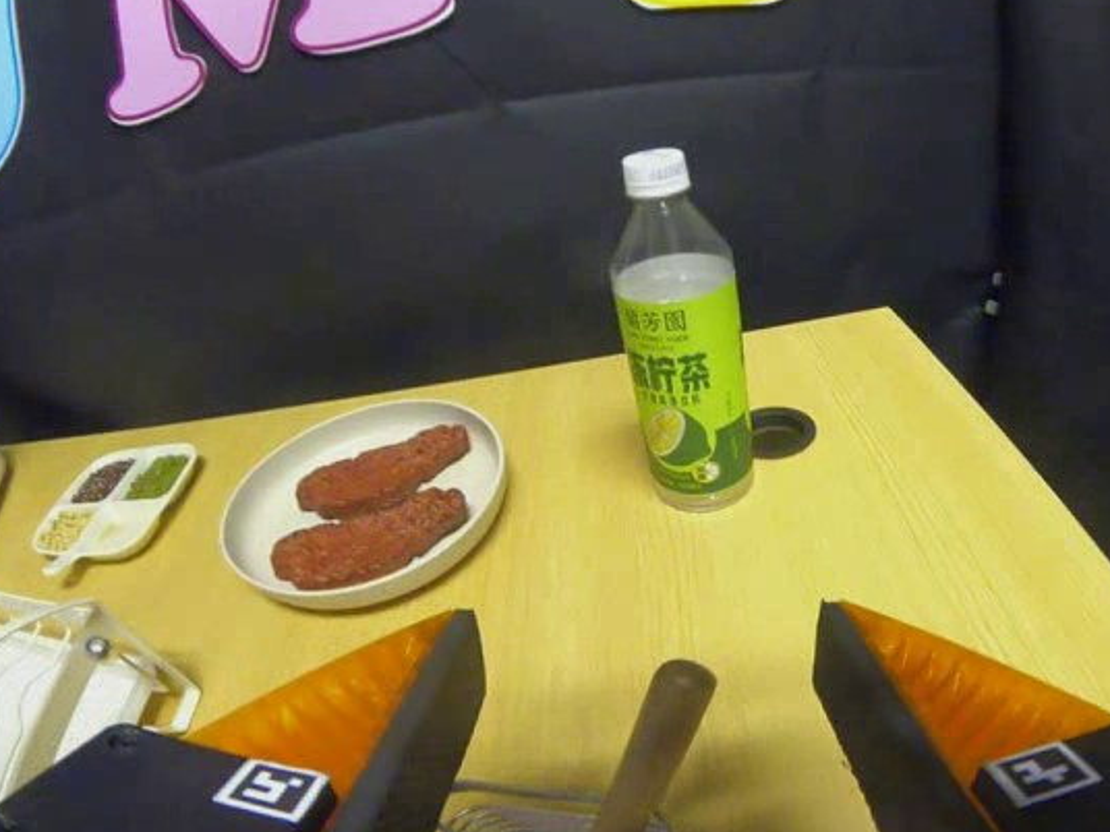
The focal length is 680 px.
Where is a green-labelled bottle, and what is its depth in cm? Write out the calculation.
Location: (680, 334)
Endpoints: (622, 339), (740, 319)
Span in the image = sqrt((740 - 622)**2 + (339 - 319)**2) = 120 px
True span ~ 5.8 cm
Distance = focal length * true span / span in the image = 680 * 5.8 / 120 = 32.9 cm
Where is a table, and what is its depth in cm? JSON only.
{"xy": [968, 551], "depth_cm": 29.7}
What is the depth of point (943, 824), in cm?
6.5
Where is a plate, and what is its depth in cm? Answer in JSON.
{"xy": [266, 512], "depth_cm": 40.1}
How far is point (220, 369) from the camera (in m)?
0.599
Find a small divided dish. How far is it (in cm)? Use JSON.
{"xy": [117, 503], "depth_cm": 41.1}
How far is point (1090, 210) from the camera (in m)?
0.586
